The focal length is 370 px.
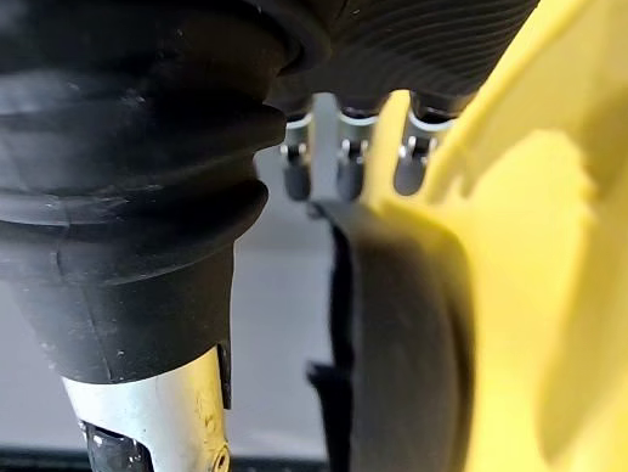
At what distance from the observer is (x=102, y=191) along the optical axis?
50 millimetres

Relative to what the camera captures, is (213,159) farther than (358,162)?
No

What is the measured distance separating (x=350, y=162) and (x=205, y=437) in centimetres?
12.6

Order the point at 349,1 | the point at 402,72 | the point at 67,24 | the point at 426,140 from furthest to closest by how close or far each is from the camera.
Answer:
the point at 426,140, the point at 402,72, the point at 349,1, the point at 67,24

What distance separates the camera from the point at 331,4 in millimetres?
62

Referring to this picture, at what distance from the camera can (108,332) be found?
65 mm

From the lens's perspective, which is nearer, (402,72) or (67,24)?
(67,24)

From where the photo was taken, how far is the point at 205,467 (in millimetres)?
89

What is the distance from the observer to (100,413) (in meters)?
0.074

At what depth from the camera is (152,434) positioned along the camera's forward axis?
7.8 cm

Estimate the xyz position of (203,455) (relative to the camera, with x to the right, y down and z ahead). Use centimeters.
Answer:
(-2.6, 5.2, 8.7)

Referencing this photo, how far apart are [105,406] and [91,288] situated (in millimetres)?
30

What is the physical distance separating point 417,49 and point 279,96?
0.046 m

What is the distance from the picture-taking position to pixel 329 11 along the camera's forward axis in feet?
0.207

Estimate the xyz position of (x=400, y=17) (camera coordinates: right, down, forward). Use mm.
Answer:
(16, -41, 71)

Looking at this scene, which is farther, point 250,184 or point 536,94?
point 536,94

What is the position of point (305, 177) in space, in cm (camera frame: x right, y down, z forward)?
(-0.4, -2.9, 18.1)

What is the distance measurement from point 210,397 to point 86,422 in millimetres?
26

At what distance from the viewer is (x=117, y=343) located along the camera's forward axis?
0.218ft

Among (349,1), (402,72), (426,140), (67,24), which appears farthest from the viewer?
(426,140)

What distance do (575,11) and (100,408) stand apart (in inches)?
8.74

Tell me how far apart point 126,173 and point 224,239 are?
2.0 cm

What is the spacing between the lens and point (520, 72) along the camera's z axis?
0.180 metres
